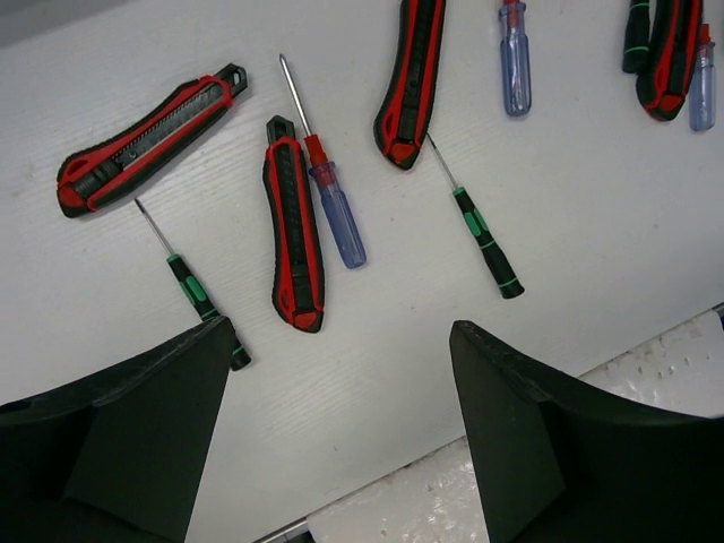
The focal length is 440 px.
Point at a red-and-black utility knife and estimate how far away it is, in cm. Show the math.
Location: (295, 238)
Edges: (285, 119), (301, 330)
Size in the image = √((301 − 285)² + (330 − 119)²) = 212 px
Real size ≈ 15.5 cm
Distance from the camera = focal length × real size ÷ size in the image = 440 × 15.5 ÷ 212 = 32.2 cm
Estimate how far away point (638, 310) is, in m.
0.384
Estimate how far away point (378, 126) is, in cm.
32.6
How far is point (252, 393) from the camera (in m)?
0.347
